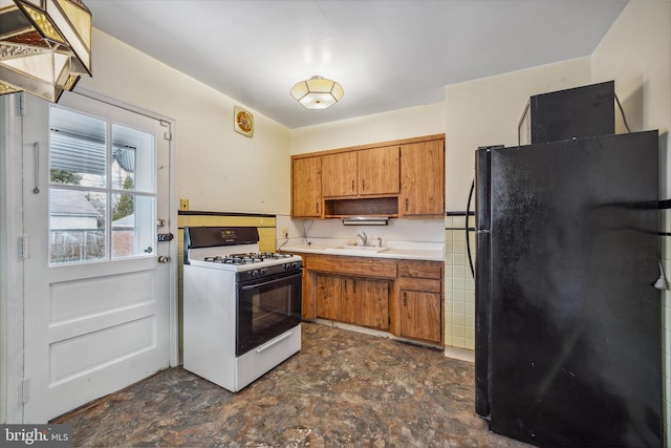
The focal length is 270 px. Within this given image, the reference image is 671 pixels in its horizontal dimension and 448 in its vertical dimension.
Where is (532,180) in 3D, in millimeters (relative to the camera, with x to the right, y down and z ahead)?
(1075, -235, 1454)

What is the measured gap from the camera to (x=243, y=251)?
9.13 ft

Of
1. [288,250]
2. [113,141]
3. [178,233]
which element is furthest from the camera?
[288,250]

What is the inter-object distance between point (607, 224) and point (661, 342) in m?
0.60

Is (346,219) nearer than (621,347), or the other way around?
(621,347)

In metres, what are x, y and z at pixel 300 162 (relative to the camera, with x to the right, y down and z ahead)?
(-0.49, -0.86, 3.72)

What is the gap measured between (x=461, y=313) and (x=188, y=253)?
2.49m

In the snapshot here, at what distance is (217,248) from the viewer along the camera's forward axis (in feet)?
8.18

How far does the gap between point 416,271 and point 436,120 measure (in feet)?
5.54

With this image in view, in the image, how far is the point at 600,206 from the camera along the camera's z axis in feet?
4.36

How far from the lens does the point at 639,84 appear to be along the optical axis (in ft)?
5.02

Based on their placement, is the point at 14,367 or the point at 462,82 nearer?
the point at 14,367

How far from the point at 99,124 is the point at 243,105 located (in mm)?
1427

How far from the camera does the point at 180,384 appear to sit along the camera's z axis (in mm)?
2029

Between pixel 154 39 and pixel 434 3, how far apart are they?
1.93 meters

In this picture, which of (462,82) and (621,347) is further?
(462,82)

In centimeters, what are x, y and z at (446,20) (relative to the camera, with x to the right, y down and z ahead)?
(73, -134, 176)

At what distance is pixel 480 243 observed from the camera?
1.61 m

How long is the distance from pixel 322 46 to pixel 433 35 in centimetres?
80

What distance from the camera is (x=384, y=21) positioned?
1.76 meters

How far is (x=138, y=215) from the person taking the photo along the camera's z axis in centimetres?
210

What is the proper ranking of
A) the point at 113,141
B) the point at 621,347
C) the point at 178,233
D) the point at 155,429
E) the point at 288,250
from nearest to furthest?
the point at 621,347
the point at 155,429
the point at 113,141
the point at 178,233
the point at 288,250

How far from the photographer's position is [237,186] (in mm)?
2912
